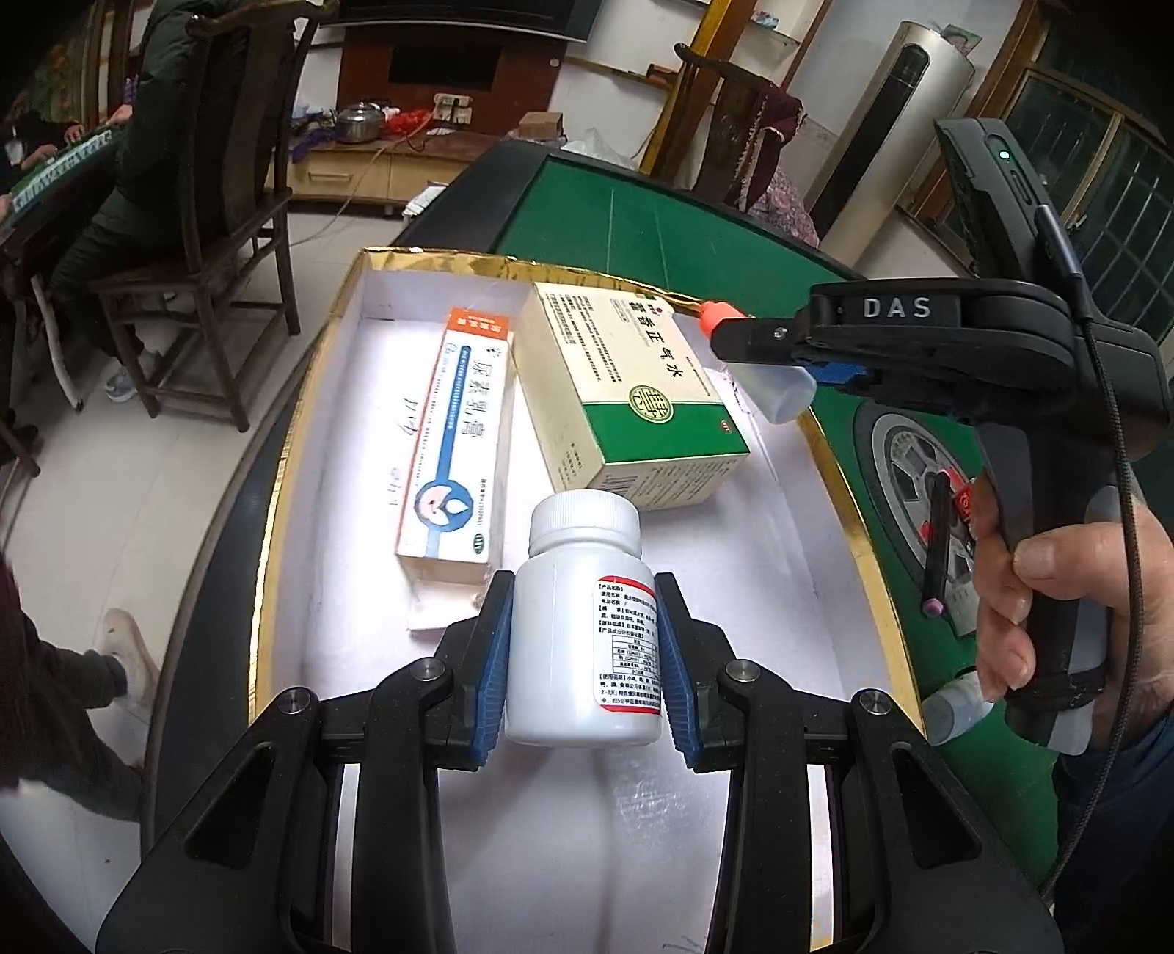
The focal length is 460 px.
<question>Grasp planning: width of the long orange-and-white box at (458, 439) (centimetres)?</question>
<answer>~3.1 centimetres</answer>
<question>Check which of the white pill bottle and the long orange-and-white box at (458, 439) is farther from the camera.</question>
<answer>the long orange-and-white box</answer>
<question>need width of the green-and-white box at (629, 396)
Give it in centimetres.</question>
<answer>~8.0 centimetres</answer>
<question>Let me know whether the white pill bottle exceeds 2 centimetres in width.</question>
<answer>yes</answer>
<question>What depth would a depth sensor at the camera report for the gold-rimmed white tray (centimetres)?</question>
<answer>~13.3 centimetres</answer>
